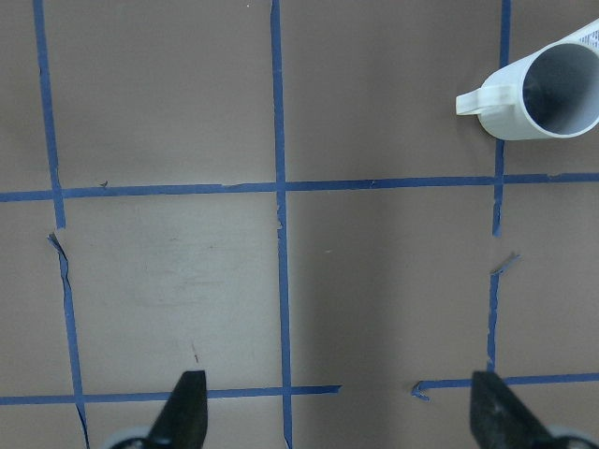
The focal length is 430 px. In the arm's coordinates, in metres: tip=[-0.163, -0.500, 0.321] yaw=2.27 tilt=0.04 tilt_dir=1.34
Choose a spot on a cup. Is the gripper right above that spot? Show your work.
Cup: pixel (543, 92)
Where the gripper would land: (306, 237)
Gap right in the image ≈ 0.251 m
Gap up in the image ≈ 0.155 m
Image right, in the arm's axes = (cos(yaw), sin(yaw)) = (cos(2.27), sin(2.27)) = (-0.644, 0.765)
Image up, in the arm's axes = (-sin(yaw), cos(yaw)) = (-0.765, -0.644)
Move = gap right × image right + gap up × image up = 0.251 × (-0.644, 0.765) + 0.155 × (-0.765, -0.644) = (-0.280, 0.092) m
Target = tip + move = (-0.163, -0.500) + (-0.280, 0.092) = (-0.443, -0.408) m
Length of the move = √((-0.280)² + 0.092²) = 0.295 m
Lined up (within 0.02 m)? 0.295 ≥ 0.02, so no
